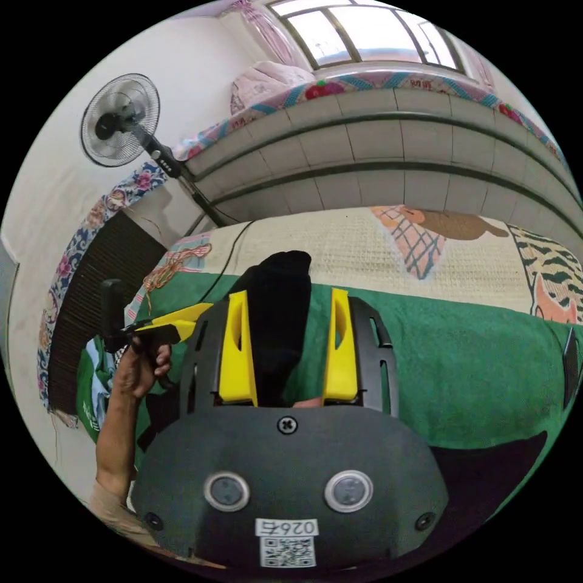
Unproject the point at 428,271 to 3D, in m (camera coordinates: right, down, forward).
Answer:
(0.239, -0.043, 0.246)

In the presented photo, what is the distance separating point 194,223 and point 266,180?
0.701m

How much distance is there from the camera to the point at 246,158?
2.517 ft

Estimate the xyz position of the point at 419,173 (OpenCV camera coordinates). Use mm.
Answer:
(575, -558, 530)

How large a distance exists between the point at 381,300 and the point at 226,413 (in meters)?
0.265

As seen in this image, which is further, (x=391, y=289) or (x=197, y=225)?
(x=197, y=225)

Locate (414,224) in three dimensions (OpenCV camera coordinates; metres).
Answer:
(0.268, -0.158, 0.304)

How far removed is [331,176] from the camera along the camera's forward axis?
743mm

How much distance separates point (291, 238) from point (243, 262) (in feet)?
0.492

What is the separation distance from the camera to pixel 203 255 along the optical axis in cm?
58.2

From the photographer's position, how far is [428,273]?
24.4 cm

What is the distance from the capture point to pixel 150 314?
554 mm

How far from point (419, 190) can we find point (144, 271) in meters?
1.610

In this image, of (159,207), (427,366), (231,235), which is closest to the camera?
(427,366)

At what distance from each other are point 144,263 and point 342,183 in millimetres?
1248

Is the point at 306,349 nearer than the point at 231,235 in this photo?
Yes

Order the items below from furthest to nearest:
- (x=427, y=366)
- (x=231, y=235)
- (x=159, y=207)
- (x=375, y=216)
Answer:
(x=159, y=207), (x=231, y=235), (x=375, y=216), (x=427, y=366)

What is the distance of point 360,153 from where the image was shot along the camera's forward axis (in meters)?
0.583

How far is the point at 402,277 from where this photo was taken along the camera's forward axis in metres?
0.263

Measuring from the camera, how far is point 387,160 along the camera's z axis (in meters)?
0.556

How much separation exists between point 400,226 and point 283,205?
0.896 meters

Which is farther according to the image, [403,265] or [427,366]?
[403,265]

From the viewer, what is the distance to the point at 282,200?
99.2 cm
